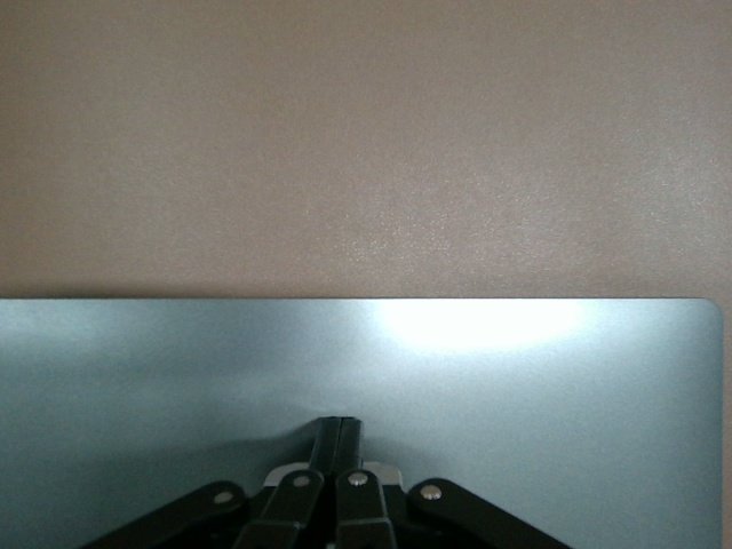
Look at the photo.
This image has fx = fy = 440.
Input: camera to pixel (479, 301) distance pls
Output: 174 millimeters
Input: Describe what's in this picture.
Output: A black gripper is over a flat, silvery panel with rounded corners, which lies on a plain tan surface with light glaring off the panel.
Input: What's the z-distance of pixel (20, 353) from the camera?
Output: 149 millimeters
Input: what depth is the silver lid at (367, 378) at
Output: 166 millimeters
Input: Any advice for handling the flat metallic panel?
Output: Grip gently by the edge, avoid scratching it.
